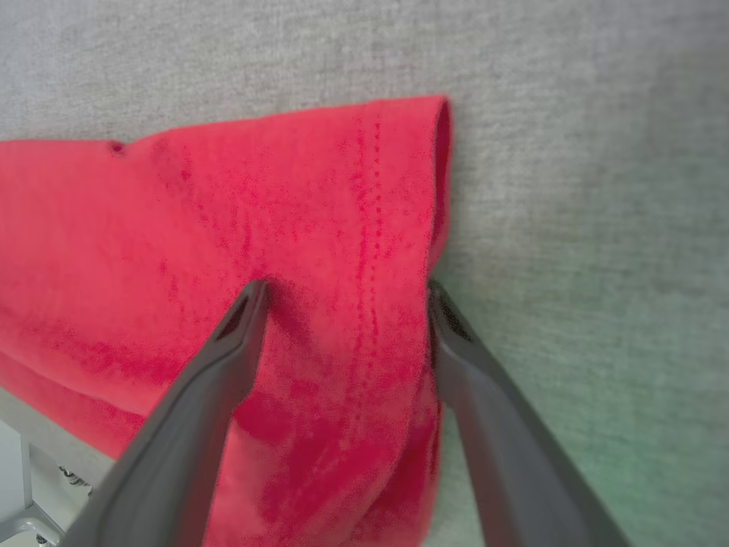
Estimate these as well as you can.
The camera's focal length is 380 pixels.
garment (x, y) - x=156, y=213
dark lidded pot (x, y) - not in the image
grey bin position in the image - not in frame
